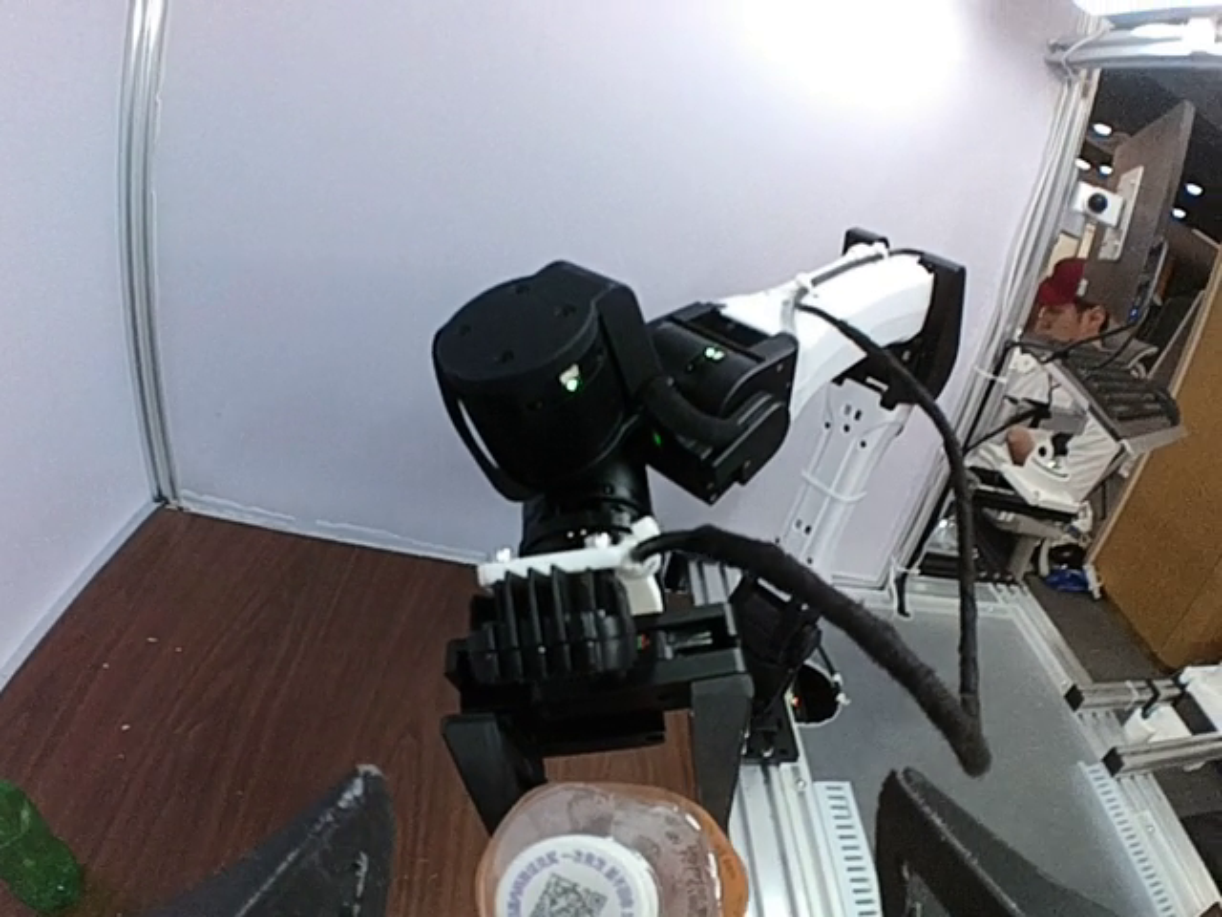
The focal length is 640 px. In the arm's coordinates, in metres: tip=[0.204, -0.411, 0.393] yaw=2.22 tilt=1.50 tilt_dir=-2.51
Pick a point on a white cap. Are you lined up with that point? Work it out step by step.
White cap: at (587, 870)
Going straight down, the gripper lands at: (611, 879)
Offset right in the image ≈ -0.005 m
Offset up in the image ≈ 0.002 m
Image right, in the arm's axes = (cos(yaw), sin(yaw)) = (cos(2.22), sin(2.22)) = (-0.605, 0.797)
Image up, in the arm's axes = (-sin(yaw), cos(yaw)) = (-0.797, -0.605)
Move = offset right × image right + offset up × image up = -0.005 × (-0.605, 0.797) + 0.002 × (-0.797, -0.605) = (0.001, -0.005) m
Target = tip + move = (0.204, -0.411) + (0.001, -0.005) = (0.205, -0.416) m
Length of the move = √(0.001² + (-0.005)²) = 0.005 m
Lined up (within 0.02 m)? 0.005 < 0.02, so yes
